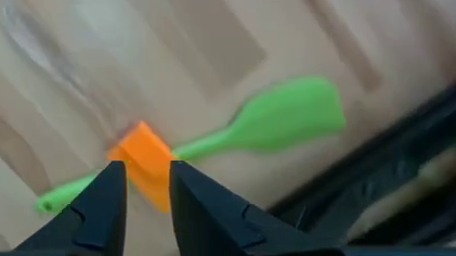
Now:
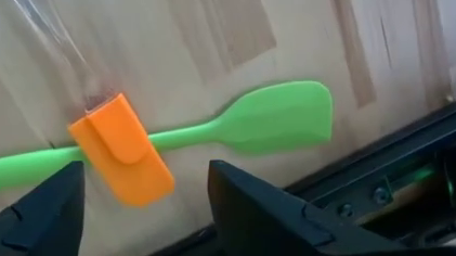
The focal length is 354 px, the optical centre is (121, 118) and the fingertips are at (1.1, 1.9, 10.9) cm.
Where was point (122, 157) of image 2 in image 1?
[152, 172]
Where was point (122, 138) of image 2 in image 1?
[149, 156]
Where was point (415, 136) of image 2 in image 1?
[437, 108]
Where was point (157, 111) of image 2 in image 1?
[177, 130]
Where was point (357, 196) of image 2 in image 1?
[382, 173]
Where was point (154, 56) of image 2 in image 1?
[164, 88]
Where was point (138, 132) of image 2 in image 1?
[161, 150]
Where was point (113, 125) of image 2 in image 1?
[139, 147]
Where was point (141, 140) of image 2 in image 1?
[165, 155]
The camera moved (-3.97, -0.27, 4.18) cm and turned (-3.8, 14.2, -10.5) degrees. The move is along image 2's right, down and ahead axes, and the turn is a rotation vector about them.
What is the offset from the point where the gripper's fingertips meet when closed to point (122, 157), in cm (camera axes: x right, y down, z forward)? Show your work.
Same point in image 1: (152, 172)
Lens distortion: small
Corrected for the turn = (152, 172) rotated by (3.8, -14.2, 10.5) degrees = (56, 145)
Shift in x = 56 - 122 = -66 px
Pixels from centre = 56 - 121 = -65 px
Depth = (focal length * move right - pixels from centre * move ahead) / shift = (354 * (-3.97) - (-65) * 4.18) / (-66) = (-1405.38 - (-271.7)) / (-66) = -1133.68 / (-66) = 17.2 cm
Right of the camera = (x - centre x) * depth / focal length = (122 - 121) * 17.2 / 354 = 0.0 cm
Down from the camera = (y - centre y) * depth / focal length = (157 - 118) * 17.2 / 354 = 1.9 cm
From the fingertips = (right, down, depth) - fingertips = (0.0, 1.9, 17.2) - (1.1, 1.9, 10.9) = (-1.1, 0.0, 6.3) cm
Would closing now pinch that exact spot? no
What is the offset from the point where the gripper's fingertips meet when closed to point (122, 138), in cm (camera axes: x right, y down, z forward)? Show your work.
Same point in image 1: (149, 156)
Lens distortion: small
Corrected for the turn = (149, 156) rotated by (3.8, -14.2, 10.5) degrees = (56, 129)
Shift in x = 56 - 122 = -66 px
Pixels from centre = 56 - 121 = -65 px
Depth = (focal length * move right - pixels from centre * move ahead) / shift = (354 * (-3.97) - (-65) * 4.18) / (-66) = (-1405.38 - (-271.7)) / (-66) = -1133.68 / (-66) = 17.2 cm
Right of the camera = (x - centre x) * depth / focal length = (122 - 121) * 17.2 / 354 = 0.0 cm
Down from the camera = (y - centre y) * depth / focal length = (138 - 118) * 17.2 / 354 = 1.0 cm
From the fingertips = (right, down, depth) - fingertips = (0.0, 1.0, 17.2) - (1.1, 1.9, 10.9) = (-1.1, -0.9, 6.3) cm
Would closing now pinch that exact spot? no
